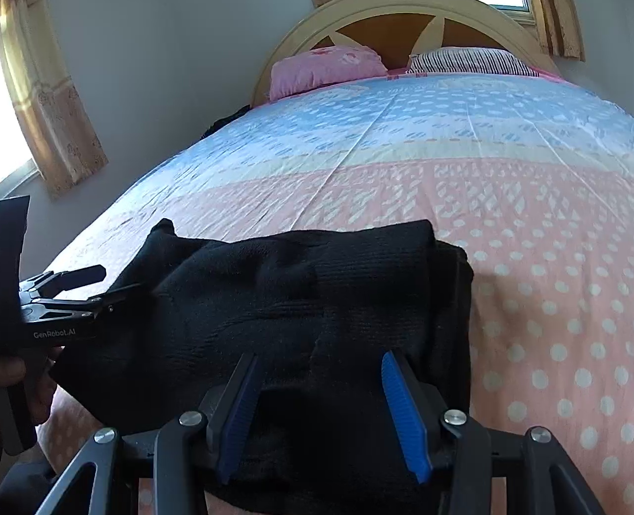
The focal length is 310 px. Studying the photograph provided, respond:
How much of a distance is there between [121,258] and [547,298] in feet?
1.586

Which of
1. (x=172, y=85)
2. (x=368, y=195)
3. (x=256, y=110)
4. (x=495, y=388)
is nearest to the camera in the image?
(x=495, y=388)

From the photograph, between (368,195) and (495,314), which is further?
(368,195)

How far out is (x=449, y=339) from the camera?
11.7 centimetres

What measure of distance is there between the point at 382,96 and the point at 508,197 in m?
0.709

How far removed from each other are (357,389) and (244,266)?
0.330 feet

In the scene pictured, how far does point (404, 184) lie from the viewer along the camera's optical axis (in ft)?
0.989

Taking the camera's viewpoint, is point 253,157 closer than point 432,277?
No

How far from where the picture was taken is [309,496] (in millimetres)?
90

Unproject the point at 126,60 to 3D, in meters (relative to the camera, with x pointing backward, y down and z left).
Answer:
(-1.364, -1.300, 1.214)

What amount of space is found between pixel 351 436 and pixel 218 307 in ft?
0.358

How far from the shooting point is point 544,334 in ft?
0.385

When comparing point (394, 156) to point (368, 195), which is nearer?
point (368, 195)

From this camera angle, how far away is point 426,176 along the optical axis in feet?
0.995

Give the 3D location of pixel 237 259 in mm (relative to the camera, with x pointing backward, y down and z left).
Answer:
(-181, 1, 48)

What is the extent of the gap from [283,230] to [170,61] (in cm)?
225.3

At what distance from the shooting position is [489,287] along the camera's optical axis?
0.154 m

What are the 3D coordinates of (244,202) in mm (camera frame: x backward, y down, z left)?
(-389, -74, 95)

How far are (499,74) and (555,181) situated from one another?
1.119m

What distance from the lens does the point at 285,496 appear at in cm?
9.3

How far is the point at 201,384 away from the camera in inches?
5.78

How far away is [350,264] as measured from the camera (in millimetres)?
144

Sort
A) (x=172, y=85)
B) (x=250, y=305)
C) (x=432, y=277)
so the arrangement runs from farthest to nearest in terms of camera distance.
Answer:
(x=172, y=85)
(x=250, y=305)
(x=432, y=277)
